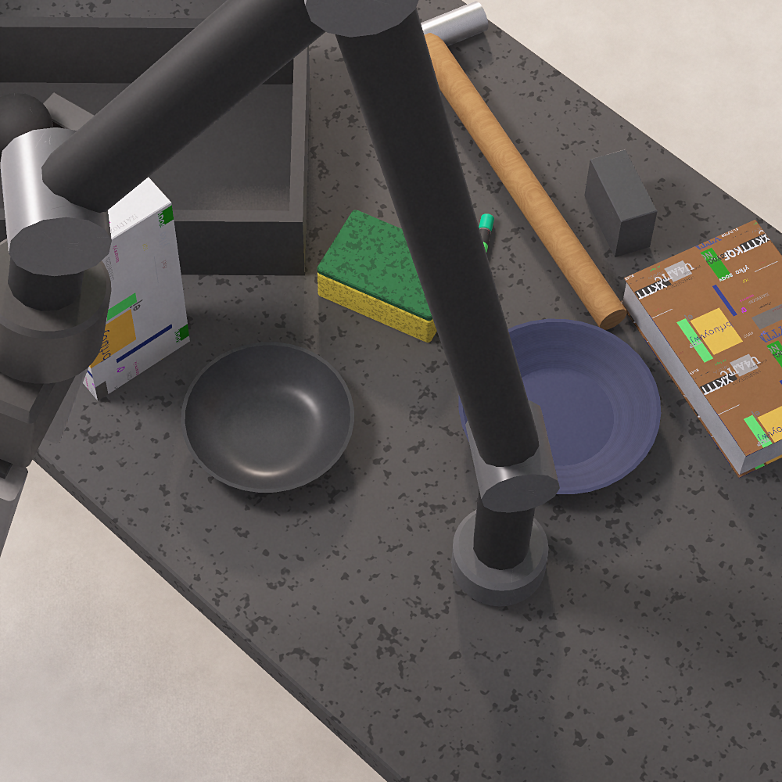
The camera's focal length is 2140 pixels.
**Estimate the camera's range to the plate seen at column 586, row 399. I need it in m.**
approximately 1.65m

**Give the depth of the surface at column 195, row 394 relative to the camera. I need it in m.**
approximately 1.62m

**How far is the surface at column 576, row 406 from me, looking through this camera (m)?**
approximately 1.64m

**How far does the camera sit from the sponge seen at column 375, row 276 (m)?**
approximately 1.66m

**How far into the scene is the hammer seen at column 514, row 163, counting from the camera (m)?**
approximately 1.73m

**Find the depth of the bowl seen at column 267, row 417. I need it in m.**
approximately 1.64m

**what is distance of the surface at column 732, row 242 to the camera
I need it in m.**
approximately 1.68m

